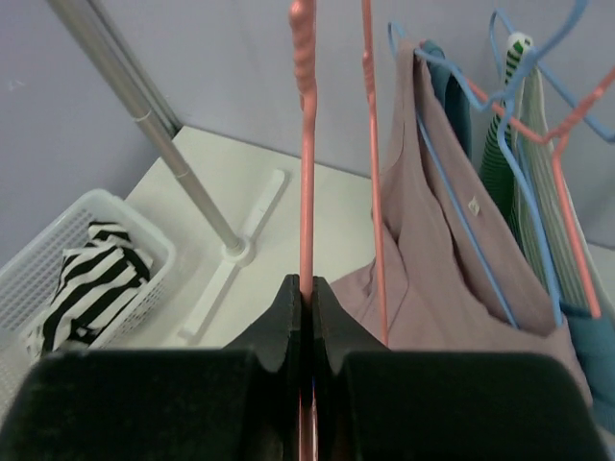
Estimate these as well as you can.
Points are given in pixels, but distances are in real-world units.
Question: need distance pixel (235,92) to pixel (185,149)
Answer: 22.6 cm

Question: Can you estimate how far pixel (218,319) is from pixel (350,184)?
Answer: 34.6 cm

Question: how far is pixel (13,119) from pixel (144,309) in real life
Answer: 38.0 cm

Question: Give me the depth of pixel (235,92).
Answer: 69.2 cm

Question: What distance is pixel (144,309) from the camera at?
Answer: 62.1 cm

